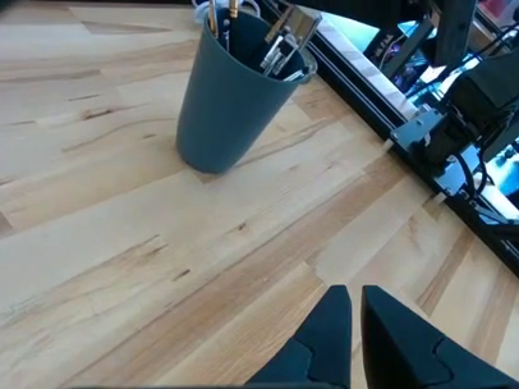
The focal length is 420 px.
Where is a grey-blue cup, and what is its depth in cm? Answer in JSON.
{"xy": [234, 100], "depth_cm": 31.2}
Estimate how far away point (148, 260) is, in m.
0.30
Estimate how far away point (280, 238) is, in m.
0.39
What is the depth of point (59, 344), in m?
0.24
